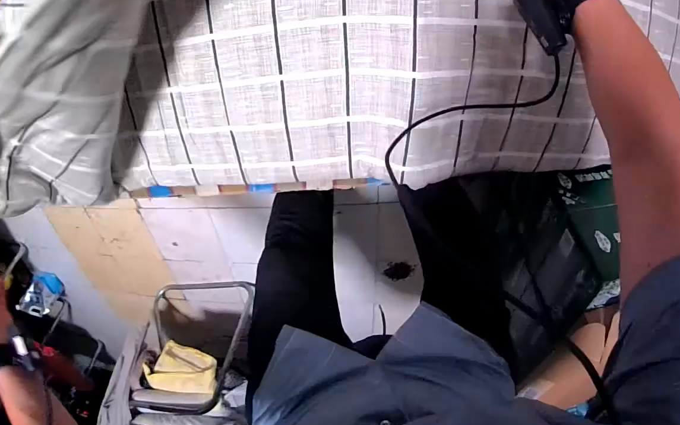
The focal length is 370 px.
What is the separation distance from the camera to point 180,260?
5.084 feet

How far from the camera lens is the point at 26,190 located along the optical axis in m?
0.45

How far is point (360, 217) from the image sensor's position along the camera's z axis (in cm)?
130.7

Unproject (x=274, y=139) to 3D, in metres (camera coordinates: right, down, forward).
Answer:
(-0.106, -0.119, 0.581)

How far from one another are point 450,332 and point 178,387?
1.15m

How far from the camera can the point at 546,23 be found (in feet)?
0.93

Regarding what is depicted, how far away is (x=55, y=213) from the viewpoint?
1.38 metres

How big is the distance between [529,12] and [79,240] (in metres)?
1.97

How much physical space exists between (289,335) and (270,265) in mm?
148

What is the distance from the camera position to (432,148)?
0.57m

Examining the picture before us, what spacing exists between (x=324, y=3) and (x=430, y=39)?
156mm

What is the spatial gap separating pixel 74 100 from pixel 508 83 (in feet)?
2.02

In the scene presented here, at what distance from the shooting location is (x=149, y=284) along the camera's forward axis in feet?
5.52

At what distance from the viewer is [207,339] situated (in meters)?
1.91

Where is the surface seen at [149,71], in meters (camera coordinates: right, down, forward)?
(-0.308, -0.222, 0.500)

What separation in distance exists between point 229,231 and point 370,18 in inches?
44.24

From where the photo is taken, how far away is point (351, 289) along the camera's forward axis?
163.1 cm

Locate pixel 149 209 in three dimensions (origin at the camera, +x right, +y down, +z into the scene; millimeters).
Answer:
(-758, 6, 1325)
